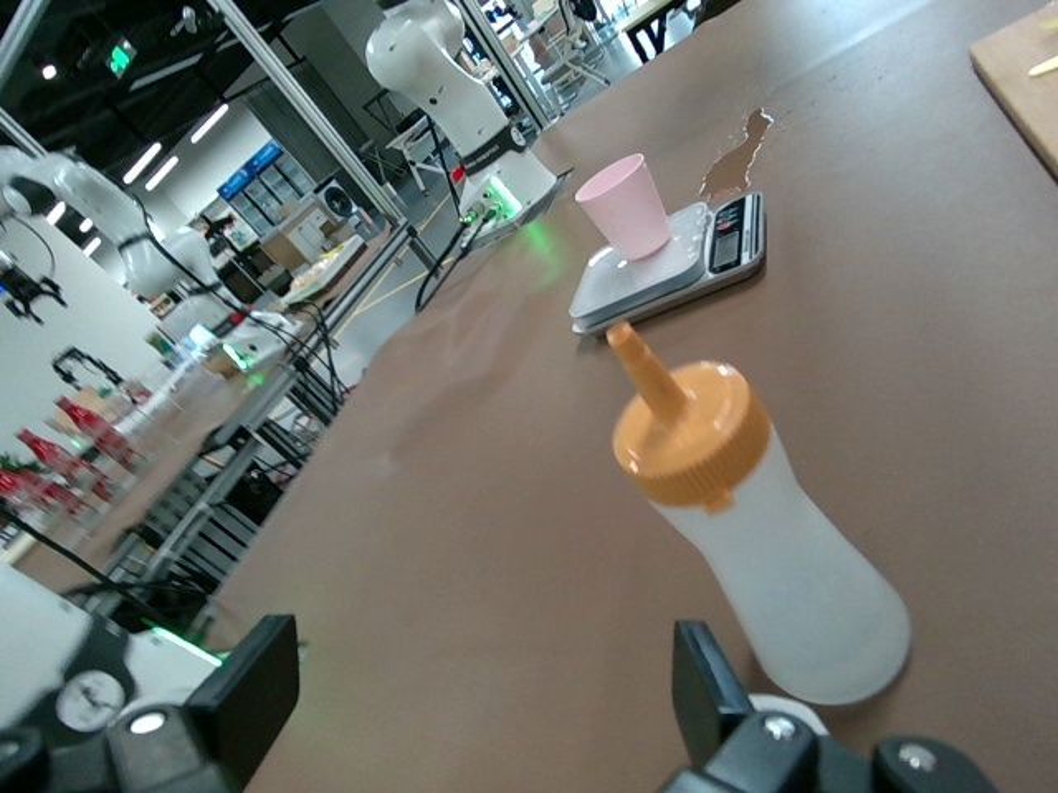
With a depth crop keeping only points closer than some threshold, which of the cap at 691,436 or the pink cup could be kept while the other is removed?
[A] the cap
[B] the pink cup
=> [A] the cap
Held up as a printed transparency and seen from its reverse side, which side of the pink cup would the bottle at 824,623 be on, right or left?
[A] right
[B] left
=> [B] left
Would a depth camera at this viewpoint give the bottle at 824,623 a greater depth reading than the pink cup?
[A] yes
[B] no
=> [B] no
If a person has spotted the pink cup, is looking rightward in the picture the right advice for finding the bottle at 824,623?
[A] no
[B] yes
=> [B] yes
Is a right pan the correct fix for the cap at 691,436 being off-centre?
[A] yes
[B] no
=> [A] yes
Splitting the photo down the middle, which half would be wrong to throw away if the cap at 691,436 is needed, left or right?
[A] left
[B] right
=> [B] right
